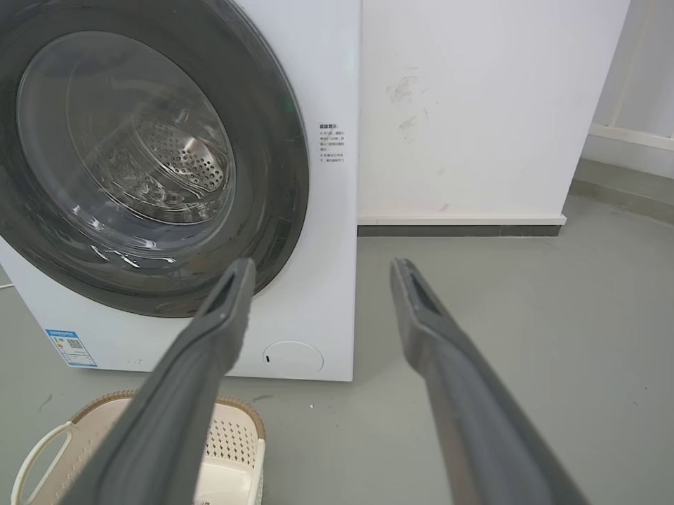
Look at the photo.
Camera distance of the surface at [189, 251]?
That's 51.4 centimeters.

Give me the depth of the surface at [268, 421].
Its depth is about 65.0 centimeters.

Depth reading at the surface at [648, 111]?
I'd estimate 129.7 centimeters.

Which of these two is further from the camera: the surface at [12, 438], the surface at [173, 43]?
The surface at [12, 438] lies farther out.

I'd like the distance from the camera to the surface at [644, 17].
Somewhere near 117.0 centimeters.

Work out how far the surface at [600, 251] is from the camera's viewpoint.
Depth: 109.7 centimeters.

